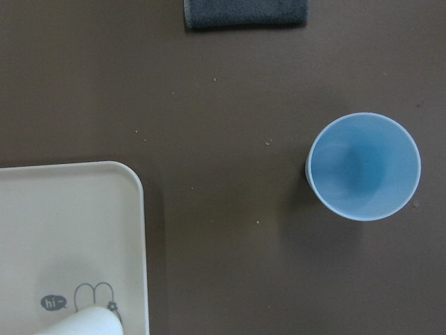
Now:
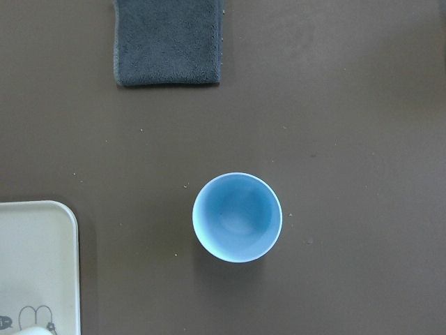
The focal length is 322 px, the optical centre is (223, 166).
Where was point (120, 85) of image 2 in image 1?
[190, 27]
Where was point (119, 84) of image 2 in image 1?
[189, 25]
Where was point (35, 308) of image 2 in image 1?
[94, 286]
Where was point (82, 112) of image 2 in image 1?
[144, 59]
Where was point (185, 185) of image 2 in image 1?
[268, 143]
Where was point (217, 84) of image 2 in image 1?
[305, 22]
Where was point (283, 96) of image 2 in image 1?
[384, 38]
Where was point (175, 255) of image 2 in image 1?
[257, 222]
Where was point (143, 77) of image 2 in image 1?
[218, 15]
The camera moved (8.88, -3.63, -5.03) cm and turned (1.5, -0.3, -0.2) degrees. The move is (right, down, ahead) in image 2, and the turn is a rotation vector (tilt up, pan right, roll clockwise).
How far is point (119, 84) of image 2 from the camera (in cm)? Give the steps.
In image 1: (189, 25)
Lens distortion: small
Corrected for the turn = (189, 25) rotated by (-1.5, 0.3, 0.2) degrees = (192, 35)
Parallax in x = 192 - 119 = 73 px
Pixels from centre = 192 - 223 = -31 px
Depth = (focal length * move right - pixels from centre * move ahead) / parallax = (322 * 8.88 - (-31) * (-5.03)) / 73 = (2859.36 - 155.93) / 73 = 2703.43 / 73 = 37.0 cm
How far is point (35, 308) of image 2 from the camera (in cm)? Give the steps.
In image 1: (94, 286)
Lens distortion: small
Corrected for the turn = (94, 286) rotated by (-1.5, 0.3, 0.2) degrees = (94, 295)
Parallax in x = 94 - 35 = 59 px
Pixels from centre = 94 - 223 = -129 px
Depth = (focal length * move right - pixels from centre * move ahead) / parallax = (322 * 8.88 - (-129) * (-5.03)) / 59 = (2859.36 - 648.87) / 59 = 2210.49 / 59 = 37.5 cm
